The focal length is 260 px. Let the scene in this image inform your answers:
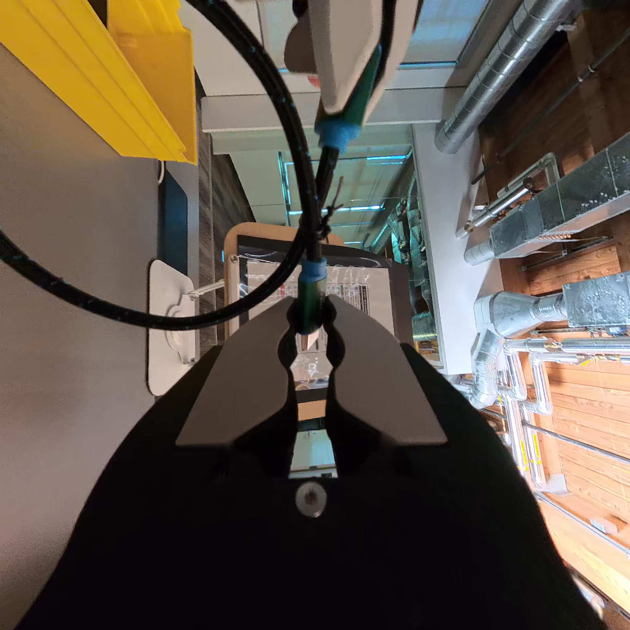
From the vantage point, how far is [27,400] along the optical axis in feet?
0.76

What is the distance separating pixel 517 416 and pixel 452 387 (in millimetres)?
3167

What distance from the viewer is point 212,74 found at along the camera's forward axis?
270.6 cm

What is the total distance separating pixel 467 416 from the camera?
0.07m

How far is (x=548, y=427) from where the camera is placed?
9.053ft

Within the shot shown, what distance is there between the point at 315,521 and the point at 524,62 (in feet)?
10.92

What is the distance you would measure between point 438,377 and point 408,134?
13.340ft

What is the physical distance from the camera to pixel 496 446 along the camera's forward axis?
6.3cm

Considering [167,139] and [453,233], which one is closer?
[167,139]

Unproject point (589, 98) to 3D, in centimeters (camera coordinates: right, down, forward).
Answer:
(198.5, -156.3, 191.2)

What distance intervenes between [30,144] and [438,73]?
12.901 ft

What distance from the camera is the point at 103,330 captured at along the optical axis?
324 mm

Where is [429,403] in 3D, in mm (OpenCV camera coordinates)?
(32, 25, 74)

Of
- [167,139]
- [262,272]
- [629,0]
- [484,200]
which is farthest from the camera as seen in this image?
[484,200]

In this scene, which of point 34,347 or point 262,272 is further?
point 262,272

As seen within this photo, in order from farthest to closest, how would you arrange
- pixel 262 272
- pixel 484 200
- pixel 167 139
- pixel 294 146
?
pixel 484 200, pixel 262 272, pixel 167 139, pixel 294 146

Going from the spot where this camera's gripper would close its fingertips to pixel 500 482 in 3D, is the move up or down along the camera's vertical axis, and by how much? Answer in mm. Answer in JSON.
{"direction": "down", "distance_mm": 42}

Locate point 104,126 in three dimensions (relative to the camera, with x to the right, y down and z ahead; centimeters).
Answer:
(-25.4, -22.7, 31.9)

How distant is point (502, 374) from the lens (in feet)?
8.98

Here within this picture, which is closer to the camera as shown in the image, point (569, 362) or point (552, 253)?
point (569, 362)

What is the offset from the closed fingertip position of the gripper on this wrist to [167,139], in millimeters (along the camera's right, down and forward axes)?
(-187, -217, 193)

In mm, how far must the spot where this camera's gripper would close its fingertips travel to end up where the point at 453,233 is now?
3345

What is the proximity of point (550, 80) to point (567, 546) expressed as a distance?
4.02 metres

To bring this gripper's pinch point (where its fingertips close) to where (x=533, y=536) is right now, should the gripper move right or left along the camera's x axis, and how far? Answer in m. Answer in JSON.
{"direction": "right", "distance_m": 0.041}

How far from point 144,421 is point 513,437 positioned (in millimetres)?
3251

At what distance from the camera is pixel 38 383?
0.24m

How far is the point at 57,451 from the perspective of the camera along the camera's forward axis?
0.26m
